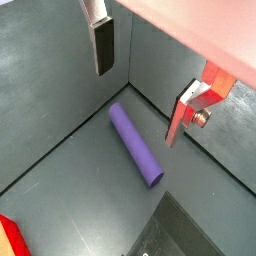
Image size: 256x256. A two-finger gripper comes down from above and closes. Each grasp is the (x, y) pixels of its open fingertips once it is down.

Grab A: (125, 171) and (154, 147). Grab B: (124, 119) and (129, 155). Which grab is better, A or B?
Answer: A

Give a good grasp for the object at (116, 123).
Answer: [[115, 147], [141, 131]]

